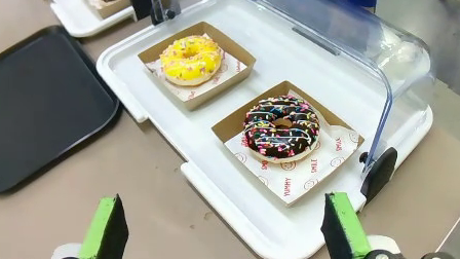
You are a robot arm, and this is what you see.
- Tell me the width of the yellow donut @ (191, 60) in the real world. Tell me briefly.
- Somewhere near 90 mm.
- What's the actual width across the sprinkled chocolate donut @ (280, 126)? Answer in a sentence.
- I'd say 90 mm.
- Please identify which of the white tray @ (282, 234) and the yellow donut @ (191, 60) is nearest the camera. Answer in a sentence.
- The white tray is closer.
- How far is the black tray @ (36, 103) from the white tray @ (282, 234)? Answer in a sentence.
- I get 445 mm.
- whats closer to the camera the black tray @ (36, 103) or the sprinkled chocolate donut @ (280, 126)
Answer in a sentence.
- The sprinkled chocolate donut is closer.
